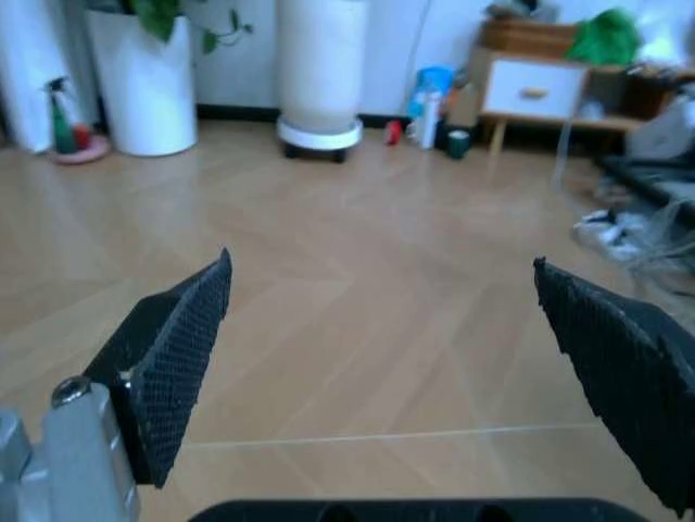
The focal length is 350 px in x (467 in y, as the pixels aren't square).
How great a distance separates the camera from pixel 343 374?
0.767 meters

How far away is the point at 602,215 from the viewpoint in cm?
133.0

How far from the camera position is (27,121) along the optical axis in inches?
54.57

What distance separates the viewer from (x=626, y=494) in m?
0.632

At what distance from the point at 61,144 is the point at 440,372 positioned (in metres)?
1.564

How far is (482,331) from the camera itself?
90.5 cm

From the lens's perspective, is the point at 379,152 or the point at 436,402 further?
the point at 379,152

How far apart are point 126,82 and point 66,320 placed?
2.916ft

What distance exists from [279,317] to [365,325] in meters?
0.215

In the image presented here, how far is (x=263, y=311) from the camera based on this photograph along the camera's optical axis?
88.2 centimetres

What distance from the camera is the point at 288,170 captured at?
5.035 ft

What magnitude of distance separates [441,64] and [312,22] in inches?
36.93

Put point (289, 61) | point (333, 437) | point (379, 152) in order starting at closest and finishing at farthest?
point (333, 437), point (289, 61), point (379, 152)

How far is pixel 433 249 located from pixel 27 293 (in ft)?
3.703

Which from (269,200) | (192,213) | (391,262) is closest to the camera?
(391,262)

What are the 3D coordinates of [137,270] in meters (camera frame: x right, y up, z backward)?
(-0.569, -0.016, -0.958)

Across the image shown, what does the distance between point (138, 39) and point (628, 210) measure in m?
2.053

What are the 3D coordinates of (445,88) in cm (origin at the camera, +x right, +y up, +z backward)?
(55.3, 70.8, -190.3)

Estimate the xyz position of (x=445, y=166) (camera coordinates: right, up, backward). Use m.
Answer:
(0.500, 0.351, -1.724)

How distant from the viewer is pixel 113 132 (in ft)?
4.932

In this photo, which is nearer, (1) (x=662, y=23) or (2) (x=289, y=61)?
(2) (x=289, y=61)

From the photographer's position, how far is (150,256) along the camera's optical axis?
3.303 feet

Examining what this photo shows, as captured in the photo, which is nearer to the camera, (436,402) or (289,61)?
(436,402)
